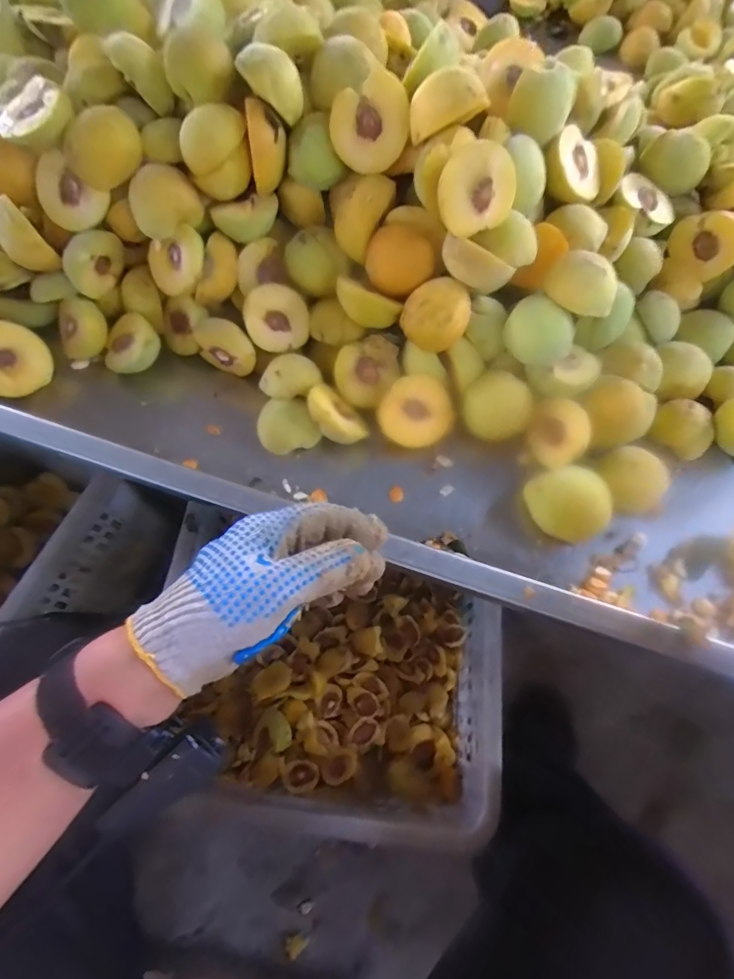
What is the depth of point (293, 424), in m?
0.428
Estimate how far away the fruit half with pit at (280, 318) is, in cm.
46.3
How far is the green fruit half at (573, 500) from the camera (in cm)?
40.1
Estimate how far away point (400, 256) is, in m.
0.410
